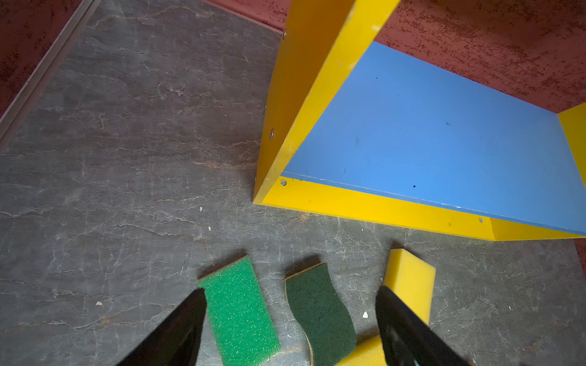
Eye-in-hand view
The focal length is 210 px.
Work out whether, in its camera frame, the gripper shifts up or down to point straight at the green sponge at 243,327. down
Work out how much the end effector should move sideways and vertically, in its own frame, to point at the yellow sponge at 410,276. right 7.4 inches, down 7.2 inches
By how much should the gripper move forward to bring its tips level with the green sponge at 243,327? 3.4 inches
